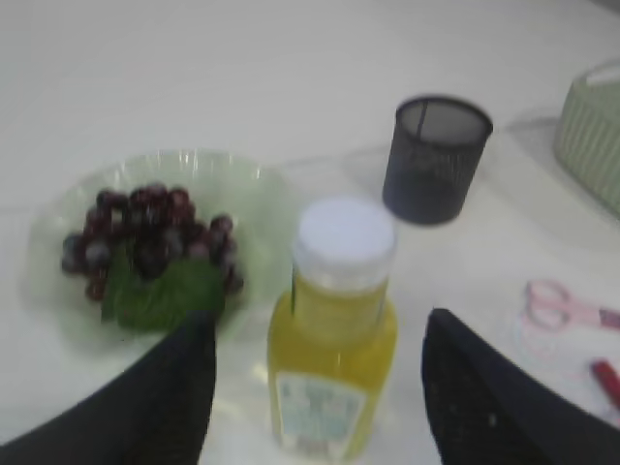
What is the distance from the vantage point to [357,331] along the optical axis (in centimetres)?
19.7

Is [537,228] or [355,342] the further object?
[537,228]

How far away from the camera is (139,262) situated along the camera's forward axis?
350 millimetres

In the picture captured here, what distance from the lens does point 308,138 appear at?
55.5cm

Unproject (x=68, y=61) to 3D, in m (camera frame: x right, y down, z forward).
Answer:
(-0.334, -0.214, 0.664)

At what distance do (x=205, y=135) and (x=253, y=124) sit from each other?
58 millimetres

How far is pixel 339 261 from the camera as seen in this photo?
169 millimetres

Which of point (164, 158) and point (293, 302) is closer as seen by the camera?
point (293, 302)

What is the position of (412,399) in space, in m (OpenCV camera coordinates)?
(0.071, 0.128, 0.336)

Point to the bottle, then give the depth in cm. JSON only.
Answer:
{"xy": [335, 335], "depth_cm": 19.8}

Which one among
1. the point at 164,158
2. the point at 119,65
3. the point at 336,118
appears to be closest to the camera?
the point at 164,158

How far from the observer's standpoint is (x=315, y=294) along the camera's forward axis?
0.598ft

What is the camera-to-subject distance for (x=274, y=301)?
0.39m

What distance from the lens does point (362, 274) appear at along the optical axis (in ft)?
0.56

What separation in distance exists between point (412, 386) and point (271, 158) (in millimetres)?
285

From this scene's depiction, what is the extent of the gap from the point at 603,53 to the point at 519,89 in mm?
194

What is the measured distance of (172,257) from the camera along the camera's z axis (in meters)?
0.33

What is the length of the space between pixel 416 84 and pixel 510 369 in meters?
0.60

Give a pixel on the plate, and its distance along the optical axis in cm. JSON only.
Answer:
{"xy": [253, 189], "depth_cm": 43.3}
